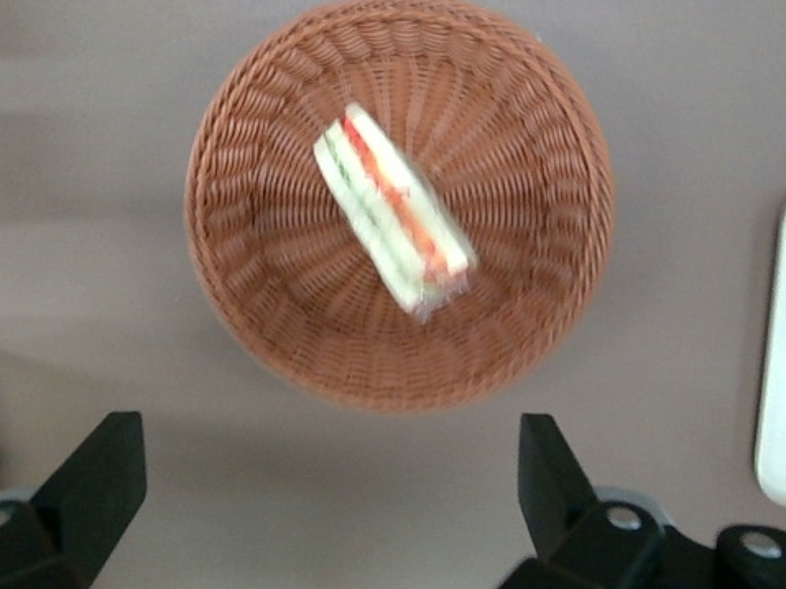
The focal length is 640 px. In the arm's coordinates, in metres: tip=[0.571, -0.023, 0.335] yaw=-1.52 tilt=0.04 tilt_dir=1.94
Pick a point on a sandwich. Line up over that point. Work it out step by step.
Sandwich: at (395, 211)
Spot straight below the gripper: (376, 235)
Gap right in the image: about 0.013 m
Gap up in the image: about 0.014 m
Image right, in the arm's axes = (cos(yaw), sin(yaw)) = (cos(-1.52), sin(-1.52)) = (0.051, -0.999)
Image up, in the arm's axes = (-sin(yaw), cos(yaw)) = (0.999, 0.051)
Move = gap right * image right + gap up * image up = 0.013 * (0.051, -0.999) + 0.014 * (0.999, 0.051) = (0.015, -0.012) m
Target = tip + move = (0.571, -0.023) + (0.015, -0.012) = (0.586, -0.035) m
Length of the move = sqrt(0.015^2 + (-0.012)^2) = 0.019 m
Lined up already (within 0.02 m)? 0.019 < 0.02, so yes
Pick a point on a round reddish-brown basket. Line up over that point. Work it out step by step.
Round reddish-brown basket: at (545, 143)
Spot straight below the gripper: (376, 235)
Gap right in the image: about 0.120 m
Gap up in the image: about 0.050 m
Image right, in the arm's axes = (cos(yaw), sin(yaw)) = (cos(-1.52), sin(-1.52)) = (0.051, -0.999)
Image up, in the arm's axes = (-sin(yaw), cos(yaw)) = (0.999, 0.051)
Move = gap right * image right + gap up * image up = 0.120 * (0.051, -0.999) + 0.050 * (0.999, 0.051) = (0.056, -0.117) m
Target = tip + move = (0.571, -0.023) + (0.056, -0.117) = (0.627, -0.140) m
Length of the move = sqrt(0.056^2 + (-0.117)^2) = 0.130 m
Lined up already (within 0.02 m)? 0.130 >= 0.02, so no
